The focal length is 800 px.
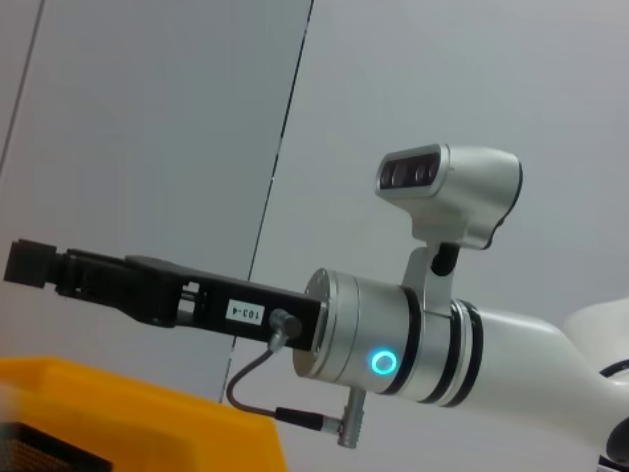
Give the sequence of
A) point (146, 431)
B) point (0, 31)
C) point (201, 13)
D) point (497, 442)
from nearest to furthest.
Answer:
1. point (146, 431)
2. point (0, 31)
3. point (201, 13)
4. point (497, 442)

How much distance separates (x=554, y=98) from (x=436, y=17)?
0.16 metres

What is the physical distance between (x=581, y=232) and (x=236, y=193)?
1.206 ft

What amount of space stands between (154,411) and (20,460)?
161 mm

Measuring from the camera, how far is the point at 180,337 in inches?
32.77

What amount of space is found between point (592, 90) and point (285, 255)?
37.9 centimetres

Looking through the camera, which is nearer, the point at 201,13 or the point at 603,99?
the point at 201,13

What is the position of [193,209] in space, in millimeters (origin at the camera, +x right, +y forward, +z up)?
(-121, 808, 27)

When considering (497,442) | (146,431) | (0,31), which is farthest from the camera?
(497,442)

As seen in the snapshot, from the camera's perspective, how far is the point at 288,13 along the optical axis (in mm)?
915

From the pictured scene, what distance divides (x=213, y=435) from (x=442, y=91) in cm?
51.5

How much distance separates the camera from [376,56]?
93.7 centimetres

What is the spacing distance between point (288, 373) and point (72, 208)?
0.37 metres

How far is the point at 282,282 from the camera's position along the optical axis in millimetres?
937

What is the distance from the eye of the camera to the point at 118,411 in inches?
22.45

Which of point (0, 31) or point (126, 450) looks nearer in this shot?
point (126, 450)

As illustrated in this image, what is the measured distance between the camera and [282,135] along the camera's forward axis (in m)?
0.96

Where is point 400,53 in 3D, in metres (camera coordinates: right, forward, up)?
(0.098, 0.931, 0.210)

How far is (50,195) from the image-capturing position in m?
0.62

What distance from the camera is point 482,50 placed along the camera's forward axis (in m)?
0.91

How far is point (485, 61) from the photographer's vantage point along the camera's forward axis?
35.63 inches

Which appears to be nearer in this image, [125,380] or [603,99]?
[125,380]

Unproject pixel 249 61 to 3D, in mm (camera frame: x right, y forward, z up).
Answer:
(-69, 856, 187)
